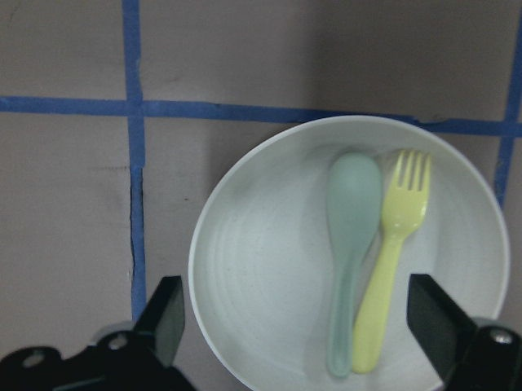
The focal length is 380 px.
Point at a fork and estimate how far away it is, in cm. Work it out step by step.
Location: (404, 203)
Endpoints: (365, 373), (417, 151)
Apparent span = sqrt((417 - 365)**2 + (373 - 151)**2) = 228 px
Actual span ~ 15.2 cm
Distance = focal length * actual span / apparent span = 380 * 15.2 / 228 = 25.3 cm
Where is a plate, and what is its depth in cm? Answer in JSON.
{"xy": [262, 262], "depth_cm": 25.9}
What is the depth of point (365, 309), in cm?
25.1
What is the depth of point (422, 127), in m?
0.243
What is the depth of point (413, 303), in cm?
14.0
